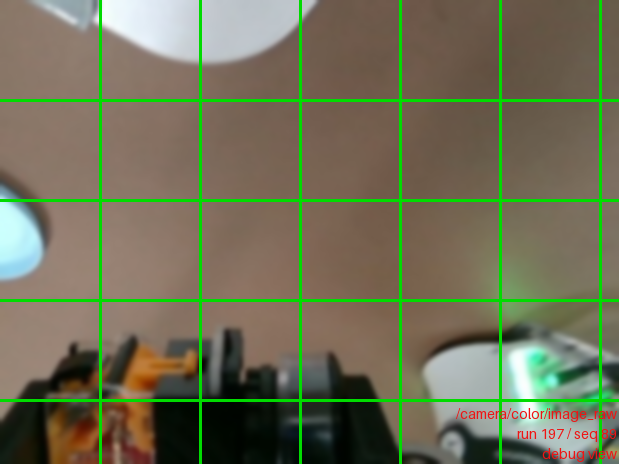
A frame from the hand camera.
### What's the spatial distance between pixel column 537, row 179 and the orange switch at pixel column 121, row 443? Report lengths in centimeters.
52.2 centimetres

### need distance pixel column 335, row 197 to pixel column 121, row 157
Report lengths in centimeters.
21.0 centimetres

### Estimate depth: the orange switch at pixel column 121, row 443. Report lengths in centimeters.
13.4 centimetres

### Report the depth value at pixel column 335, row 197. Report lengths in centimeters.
62.1 centimetres

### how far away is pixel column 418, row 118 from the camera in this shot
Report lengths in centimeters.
54.0 centimetres

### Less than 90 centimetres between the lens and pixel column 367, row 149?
Yes

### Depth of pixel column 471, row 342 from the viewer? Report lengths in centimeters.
80.5 centimetres

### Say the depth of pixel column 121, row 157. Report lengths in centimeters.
59.6 centimetres

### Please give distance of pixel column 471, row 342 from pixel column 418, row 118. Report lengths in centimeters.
36.3 centimetres

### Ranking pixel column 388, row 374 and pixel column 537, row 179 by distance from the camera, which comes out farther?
Pixel column 388, row 374

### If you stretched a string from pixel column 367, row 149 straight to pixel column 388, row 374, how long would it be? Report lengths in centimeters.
41.1 centimetres

